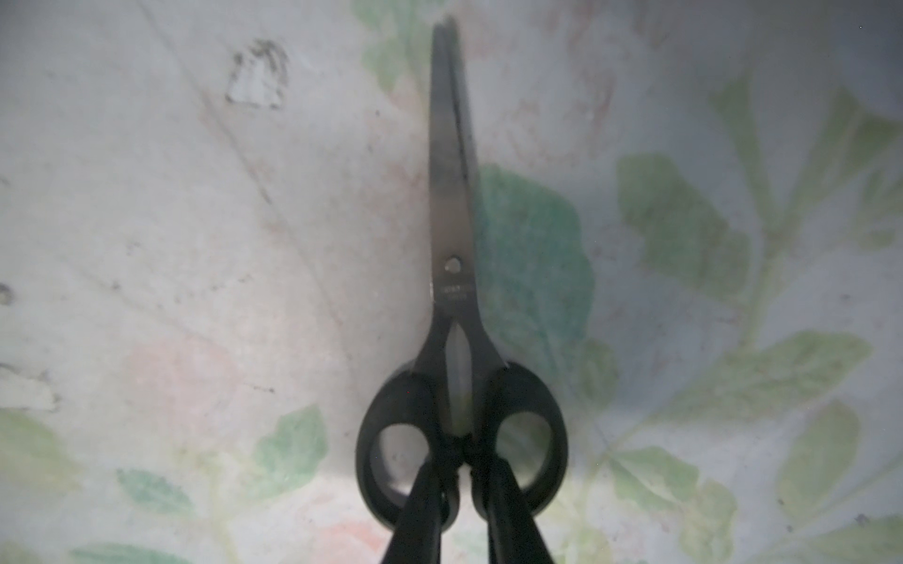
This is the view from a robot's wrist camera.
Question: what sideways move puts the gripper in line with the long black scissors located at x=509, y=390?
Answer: Looks like 1.3 cm to the right.

